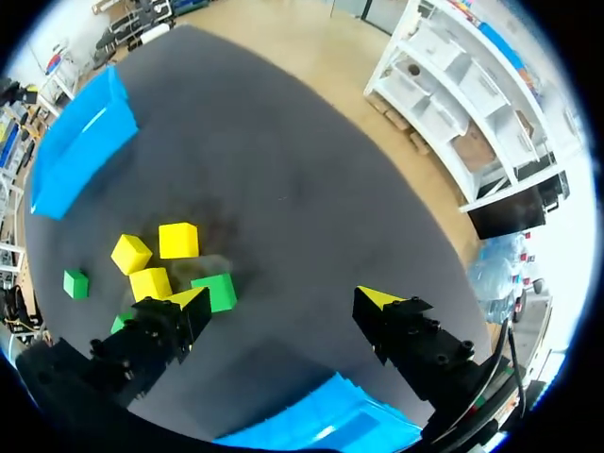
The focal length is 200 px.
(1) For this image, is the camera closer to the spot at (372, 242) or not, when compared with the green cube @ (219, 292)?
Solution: No
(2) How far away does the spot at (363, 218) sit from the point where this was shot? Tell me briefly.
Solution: 192mm.
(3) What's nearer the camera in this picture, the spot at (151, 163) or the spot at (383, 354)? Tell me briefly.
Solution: Should be the spot at (383, 354).
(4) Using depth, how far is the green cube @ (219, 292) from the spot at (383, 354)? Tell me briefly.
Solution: Just about 125mm.
